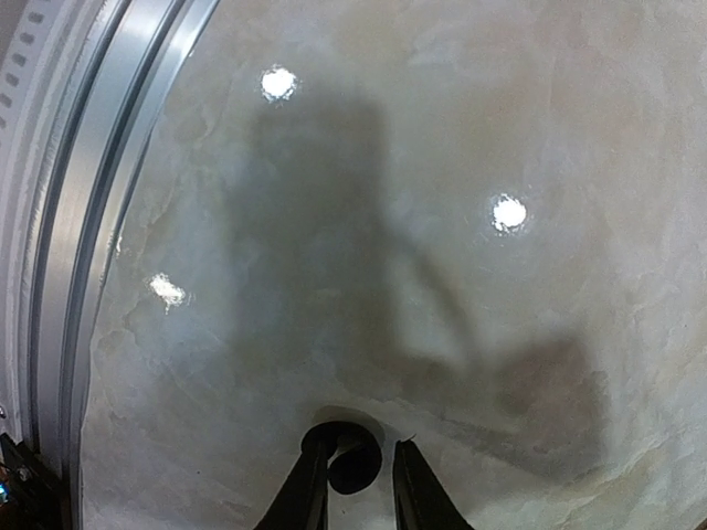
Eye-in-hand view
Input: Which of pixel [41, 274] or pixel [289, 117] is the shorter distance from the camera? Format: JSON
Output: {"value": "pixel [289, 117]"}
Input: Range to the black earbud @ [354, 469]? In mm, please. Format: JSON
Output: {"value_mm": 117}
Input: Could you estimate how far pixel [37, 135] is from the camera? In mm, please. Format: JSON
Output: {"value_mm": 119}
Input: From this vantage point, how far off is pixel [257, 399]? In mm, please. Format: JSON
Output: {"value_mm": 122}
